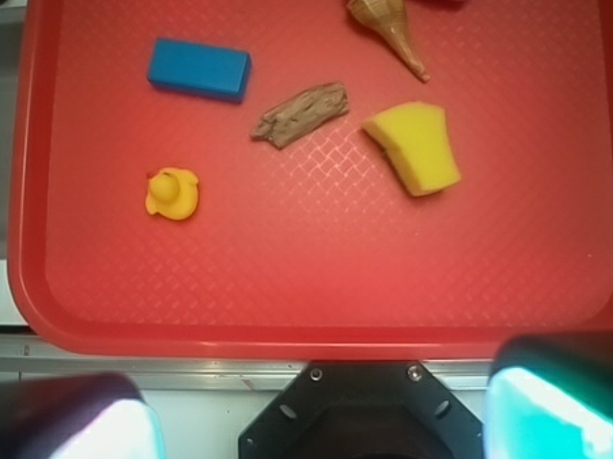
So how far away from us is the tray at 322,250 in this picture, in centimeters? Format: JSON
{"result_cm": 28.1}
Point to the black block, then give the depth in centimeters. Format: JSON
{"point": null, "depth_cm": null}
